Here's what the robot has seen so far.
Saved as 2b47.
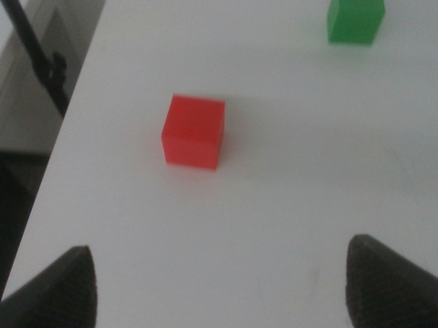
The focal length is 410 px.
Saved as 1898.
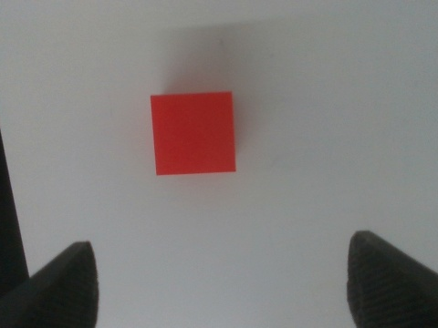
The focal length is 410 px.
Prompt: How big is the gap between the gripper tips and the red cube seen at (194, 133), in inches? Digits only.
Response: 5

